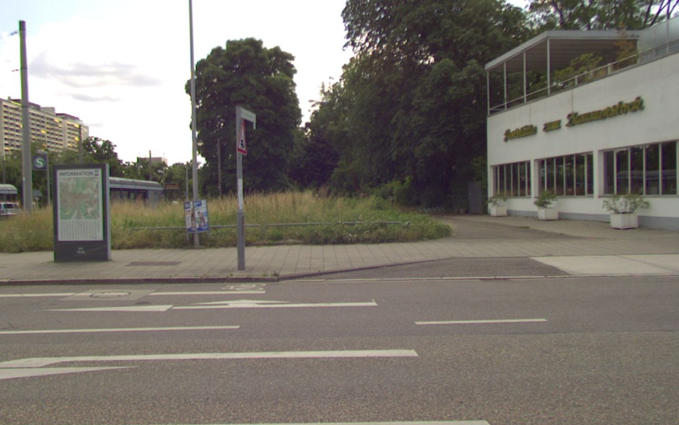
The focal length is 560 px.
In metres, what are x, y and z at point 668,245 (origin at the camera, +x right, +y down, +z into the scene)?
(7.92, 0.77, 14.65)

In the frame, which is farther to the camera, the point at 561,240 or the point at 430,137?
the point at 430,137

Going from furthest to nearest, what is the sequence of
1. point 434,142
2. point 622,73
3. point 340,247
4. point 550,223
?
point 434,142
point 550,223
point 622,73
point 340,247

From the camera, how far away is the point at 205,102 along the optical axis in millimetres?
59670

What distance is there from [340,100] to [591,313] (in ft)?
162

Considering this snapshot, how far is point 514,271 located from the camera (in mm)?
11367

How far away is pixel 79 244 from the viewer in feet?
42.4

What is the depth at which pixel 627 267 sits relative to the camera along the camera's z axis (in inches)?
458

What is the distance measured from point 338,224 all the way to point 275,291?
23.4 ft

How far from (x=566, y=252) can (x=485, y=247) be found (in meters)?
2.03

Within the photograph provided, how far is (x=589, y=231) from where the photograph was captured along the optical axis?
18398mm

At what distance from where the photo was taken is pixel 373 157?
119 feet

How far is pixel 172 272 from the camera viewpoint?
38.2ft

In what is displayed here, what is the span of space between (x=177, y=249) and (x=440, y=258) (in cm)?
732

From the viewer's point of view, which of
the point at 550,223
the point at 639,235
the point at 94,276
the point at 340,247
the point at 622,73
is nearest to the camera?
the point at 94,276

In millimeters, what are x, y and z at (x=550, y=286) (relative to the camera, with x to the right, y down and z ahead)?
(3386, 1167, 9560)

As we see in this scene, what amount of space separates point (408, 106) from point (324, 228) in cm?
2055

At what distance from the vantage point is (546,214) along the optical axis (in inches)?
874

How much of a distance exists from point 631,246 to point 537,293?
7270 millimetres

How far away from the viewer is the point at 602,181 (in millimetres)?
20308

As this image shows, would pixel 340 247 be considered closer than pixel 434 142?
Yes

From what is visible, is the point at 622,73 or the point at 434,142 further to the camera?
the point at 434,142

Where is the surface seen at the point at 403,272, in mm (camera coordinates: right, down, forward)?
(1281, 1188, 11683)
